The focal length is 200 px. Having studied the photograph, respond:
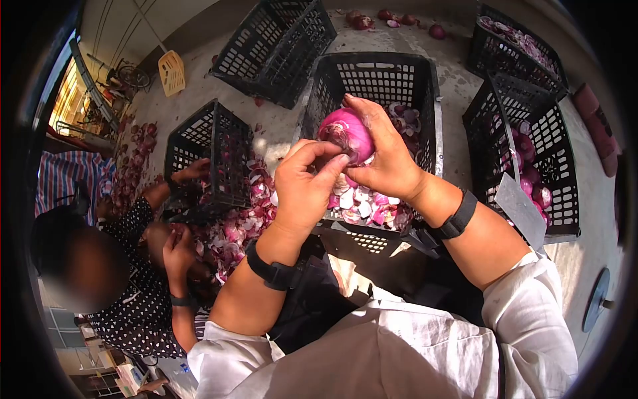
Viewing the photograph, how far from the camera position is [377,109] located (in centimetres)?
22.1

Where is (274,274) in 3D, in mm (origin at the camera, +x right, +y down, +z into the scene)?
(-54, 89, 232)

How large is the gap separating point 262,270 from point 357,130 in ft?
0.656

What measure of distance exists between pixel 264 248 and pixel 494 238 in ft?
0.936

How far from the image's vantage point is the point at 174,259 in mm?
356

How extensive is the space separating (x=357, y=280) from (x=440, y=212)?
0.515 metres

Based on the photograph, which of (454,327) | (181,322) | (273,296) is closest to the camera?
(454,327)

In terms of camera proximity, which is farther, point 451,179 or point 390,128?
point 451,179

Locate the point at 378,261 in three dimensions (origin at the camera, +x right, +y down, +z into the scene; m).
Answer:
(0.200, 0.202, 0.642)

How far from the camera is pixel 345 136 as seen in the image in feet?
0.717

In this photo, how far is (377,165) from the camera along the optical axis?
230 mm

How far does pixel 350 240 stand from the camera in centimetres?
68.1

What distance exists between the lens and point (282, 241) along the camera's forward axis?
0.231 metres

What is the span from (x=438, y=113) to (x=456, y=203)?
28.5cm

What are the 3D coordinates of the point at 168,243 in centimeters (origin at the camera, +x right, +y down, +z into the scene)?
(-34.4, 9.7, 36.4)

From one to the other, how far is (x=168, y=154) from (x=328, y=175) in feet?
2.971

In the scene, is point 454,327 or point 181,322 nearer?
point 454,327

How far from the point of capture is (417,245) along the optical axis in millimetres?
265

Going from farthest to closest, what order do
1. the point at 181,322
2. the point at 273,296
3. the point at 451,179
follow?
the point at 451,179 → the point at 181,322 → the point at 273,296

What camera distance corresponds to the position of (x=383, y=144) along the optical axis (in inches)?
8.27

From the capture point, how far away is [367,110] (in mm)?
205

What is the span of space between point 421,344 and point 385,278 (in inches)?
19.69
